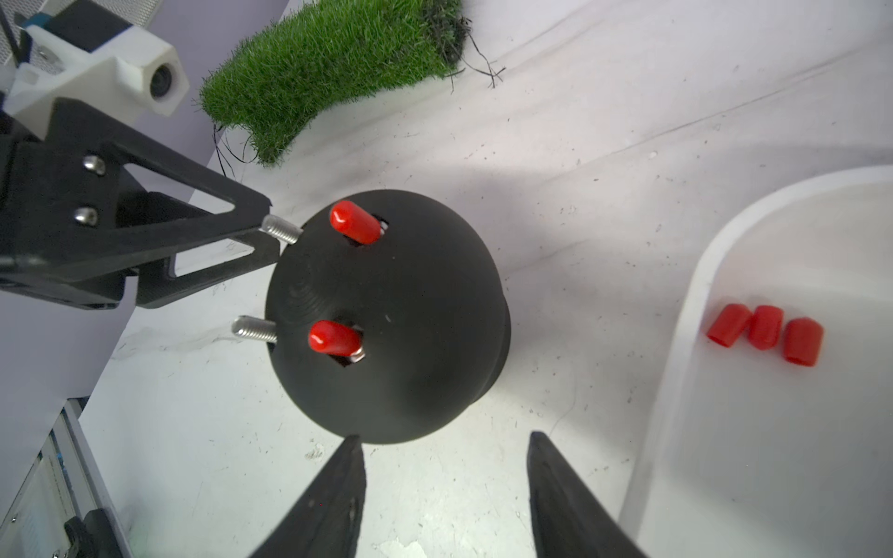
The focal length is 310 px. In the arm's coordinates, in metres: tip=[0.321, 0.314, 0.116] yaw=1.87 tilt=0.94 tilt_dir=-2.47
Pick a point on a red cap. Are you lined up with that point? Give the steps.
Red cap: at (351, 222)
Spot straight below the gripper: (520, 433)
Error right in the image ≈ -0.024 m
Error up in the image ≈ 0.067 m
Image right, in the arm's axes = (cos(yaw), sin(yaw)) = (cos(1.87), sin(1.87)) = (-0.295, 0.956)
Image up, in the arm's axes = (-sin(yaw), cos(yaw)) = (-0.956, -0.295)
Move = error right × image right + error up × image up = -0.024 × (-0.295, 0.956) + 0.067 × (-0.956, -0.295) = (-0.057, -0.043) m
Goal = tip + move = (0.321, 0.314) + (-0.057, -0.043) = (0.264, 0.271) m
Length of the move = √((-0.057)² + (-0.043)²) = 0.071 m
Lined up (within 0.02 m)? 0.071 ≥ 0.02, so no
